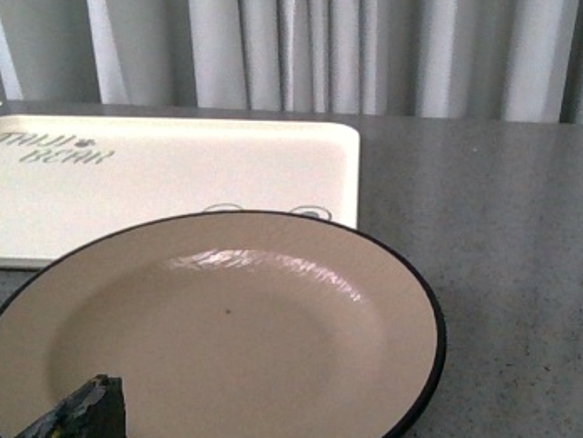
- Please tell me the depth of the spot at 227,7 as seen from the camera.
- ~697 mm
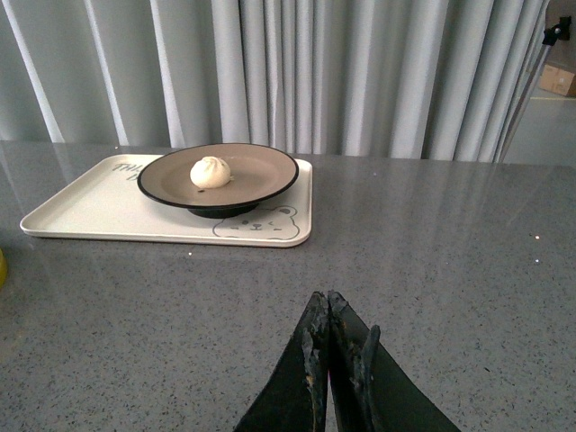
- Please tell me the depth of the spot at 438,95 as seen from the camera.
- ~657 mm
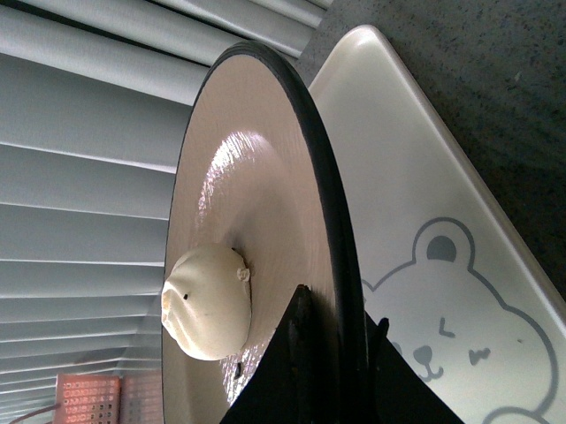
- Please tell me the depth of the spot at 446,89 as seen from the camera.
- ~175 mm
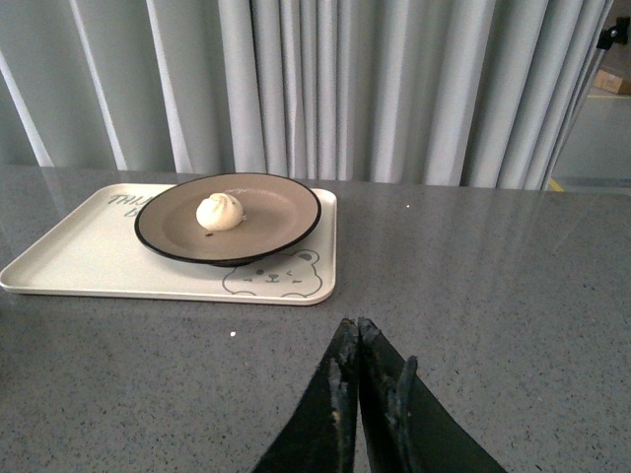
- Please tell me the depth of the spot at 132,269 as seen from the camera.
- ~462 mm
